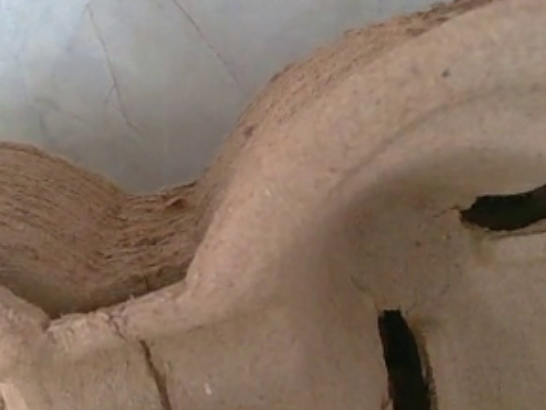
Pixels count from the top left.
Q: How far is it from pixel (293, 193) over to pixel (155, 57) (centimetres)? Tell me briefly.
A: ~10.8 centimeters
Q: the depth at pixel (484, 152) (centimetres)? Tell me briefly.
A: Pixel (484, 152) sits about 7.0 centimeters away.
Q: Estimate how far pixel (484, 152) lies from pixel (57, 342) in the physical scene. Give it in centimetres. Tell me briefly.
A: Around 4.6 centimeters, point to point.
